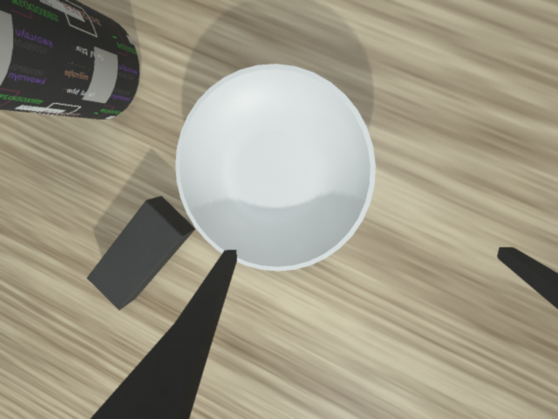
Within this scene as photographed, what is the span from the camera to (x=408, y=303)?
22.5 centimetres

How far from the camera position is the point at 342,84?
0.206 m

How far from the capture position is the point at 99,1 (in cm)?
23.0

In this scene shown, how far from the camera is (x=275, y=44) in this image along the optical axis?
21.0cm

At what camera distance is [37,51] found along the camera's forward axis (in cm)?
15.6

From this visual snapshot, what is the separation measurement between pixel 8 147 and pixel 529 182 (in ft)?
1.319

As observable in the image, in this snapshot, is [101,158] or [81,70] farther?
[101,158]

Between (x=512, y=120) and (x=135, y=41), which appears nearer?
(x=512, y=120)

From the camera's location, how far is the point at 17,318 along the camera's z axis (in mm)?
314

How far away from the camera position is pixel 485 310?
214 mm

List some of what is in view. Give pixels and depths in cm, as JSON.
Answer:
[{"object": "box", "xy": [140, 251], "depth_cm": 24.0}, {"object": "can", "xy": [64, 60], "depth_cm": 17.1}, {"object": "bowl", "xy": [275, 167], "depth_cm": 22.2}]

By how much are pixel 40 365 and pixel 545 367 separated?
0.441 meters

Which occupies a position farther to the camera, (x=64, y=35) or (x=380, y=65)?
(x=380, y=65)

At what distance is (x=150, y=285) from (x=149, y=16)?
210 mm

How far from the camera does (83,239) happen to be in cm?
27.7

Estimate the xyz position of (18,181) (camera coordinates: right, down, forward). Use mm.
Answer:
(-232, -25, 280)

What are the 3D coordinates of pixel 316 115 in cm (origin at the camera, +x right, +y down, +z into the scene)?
(2.4, -6.1, 20.5)

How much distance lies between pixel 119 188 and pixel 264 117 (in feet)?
0.449
